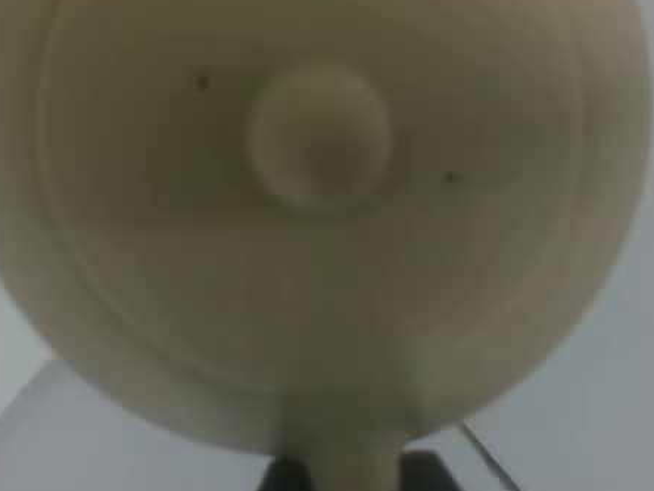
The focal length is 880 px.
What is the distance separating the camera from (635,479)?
0.365 metres

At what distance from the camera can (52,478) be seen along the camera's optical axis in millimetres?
518

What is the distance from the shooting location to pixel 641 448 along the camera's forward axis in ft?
1.192

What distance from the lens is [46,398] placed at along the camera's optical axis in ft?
1.666

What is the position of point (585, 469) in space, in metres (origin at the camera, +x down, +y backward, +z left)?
(0.092, -0.369, -0.107)

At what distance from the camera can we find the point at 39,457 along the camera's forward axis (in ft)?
1.701

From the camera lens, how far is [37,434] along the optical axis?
51.6 cm

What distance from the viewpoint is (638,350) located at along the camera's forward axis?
361mm

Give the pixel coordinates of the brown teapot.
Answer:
(311, 162)

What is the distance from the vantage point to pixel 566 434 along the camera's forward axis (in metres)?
0.369
